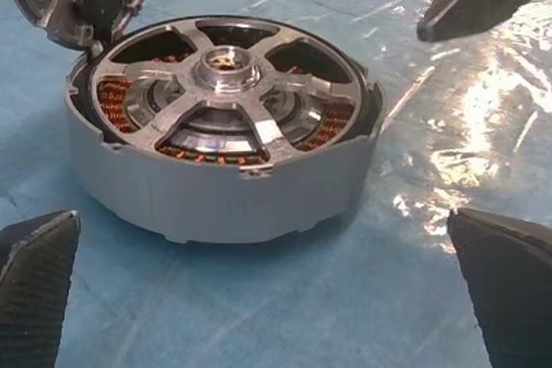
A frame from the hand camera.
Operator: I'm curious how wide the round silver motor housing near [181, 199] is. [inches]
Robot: 3.2 inches
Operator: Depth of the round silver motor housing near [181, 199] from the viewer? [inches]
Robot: 5.0 inches
